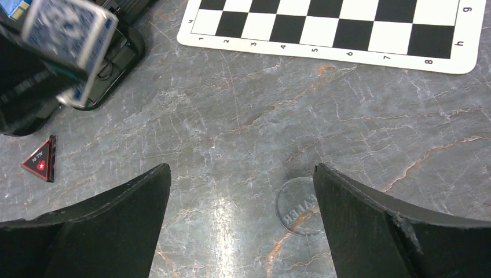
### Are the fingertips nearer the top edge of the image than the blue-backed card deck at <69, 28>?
no

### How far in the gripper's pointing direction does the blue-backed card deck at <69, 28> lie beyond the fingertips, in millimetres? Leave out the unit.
128

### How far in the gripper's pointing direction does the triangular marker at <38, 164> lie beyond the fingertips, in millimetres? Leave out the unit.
114

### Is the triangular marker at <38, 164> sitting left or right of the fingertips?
left

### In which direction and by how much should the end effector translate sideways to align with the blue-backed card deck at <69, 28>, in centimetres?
15.0 left

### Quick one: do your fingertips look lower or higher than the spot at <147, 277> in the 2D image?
higher

